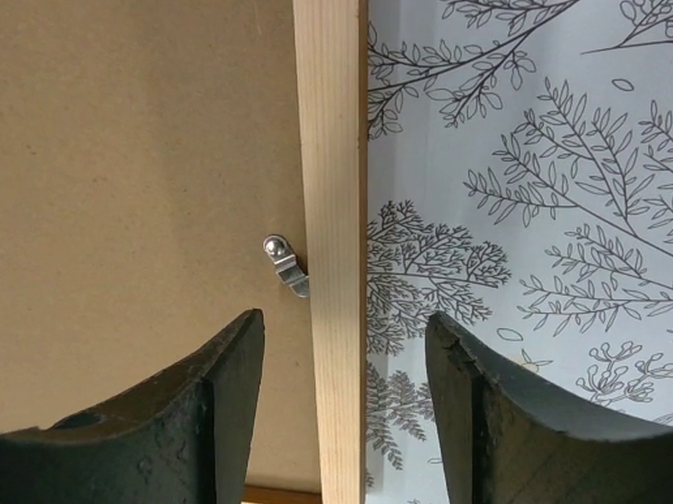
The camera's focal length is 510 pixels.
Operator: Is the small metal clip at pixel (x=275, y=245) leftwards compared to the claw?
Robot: yes
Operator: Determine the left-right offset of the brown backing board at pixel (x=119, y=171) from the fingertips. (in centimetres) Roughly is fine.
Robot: 7 to the left
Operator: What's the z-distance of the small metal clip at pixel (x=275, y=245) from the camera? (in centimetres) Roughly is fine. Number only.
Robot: 16
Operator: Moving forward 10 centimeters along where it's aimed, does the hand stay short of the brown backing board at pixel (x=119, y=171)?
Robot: no
